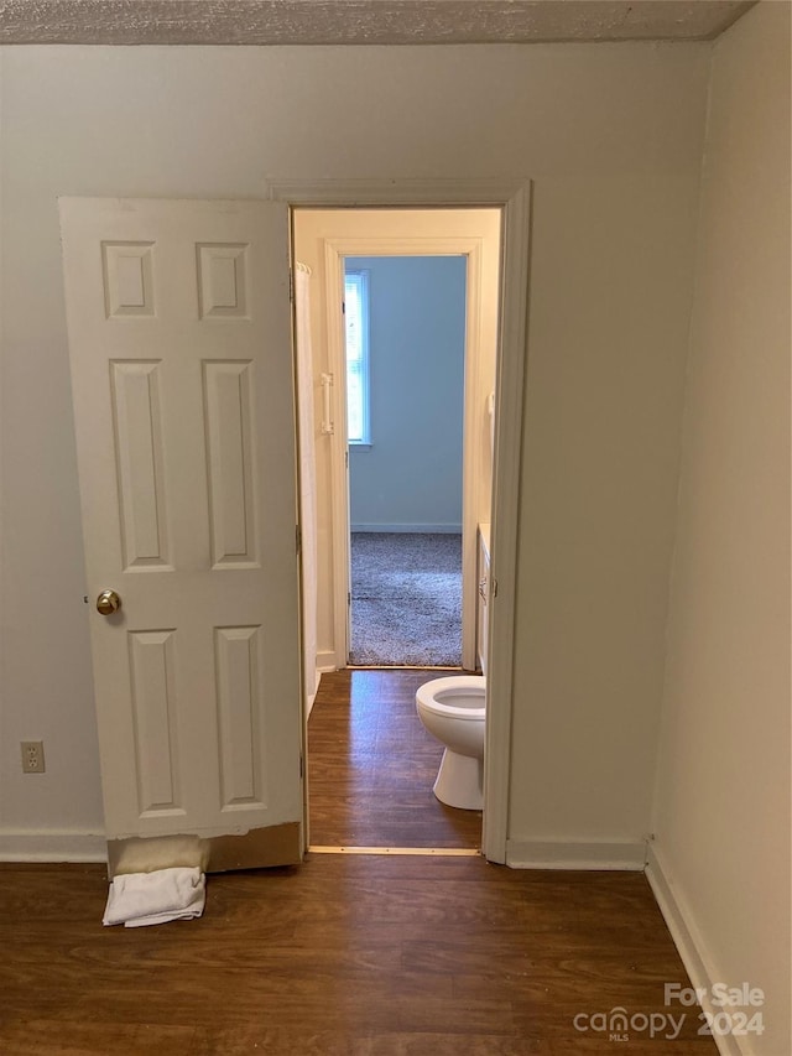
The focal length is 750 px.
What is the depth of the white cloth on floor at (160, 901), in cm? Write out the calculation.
Opposite edges: (105, 904), (205, 891)
True size ~ 29.9 cm
Apparent size = sqrt((205 - 105)**2 + (904 - 891)**2) = 101 px
Distance from the camera = focal length * true size / apparent size = 750 * 29.9 / 101 = 222.0 cm
